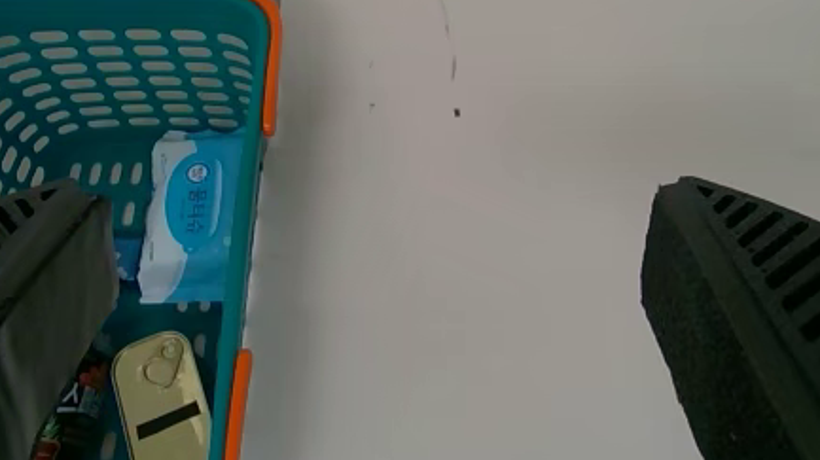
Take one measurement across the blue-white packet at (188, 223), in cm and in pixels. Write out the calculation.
Actual size ≈ 13.4 cm
Opposite edges: (180, 302), (199, 133)
Size in the image = sqrt((199 - 180)^2 + (302 - 133)^2) = 170 px
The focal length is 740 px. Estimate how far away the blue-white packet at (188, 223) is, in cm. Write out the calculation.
Depth = focal length * actual size / size in the image = 740 * 13.4 / 170 = 58.3 cm
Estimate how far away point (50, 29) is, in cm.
52.7
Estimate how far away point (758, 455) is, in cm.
7.7
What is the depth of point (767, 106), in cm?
50.9
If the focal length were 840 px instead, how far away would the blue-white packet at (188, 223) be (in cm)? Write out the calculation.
Depth = focal length * actual size / size in the image = 840 * 13.4 / 170 = 66.2 cm
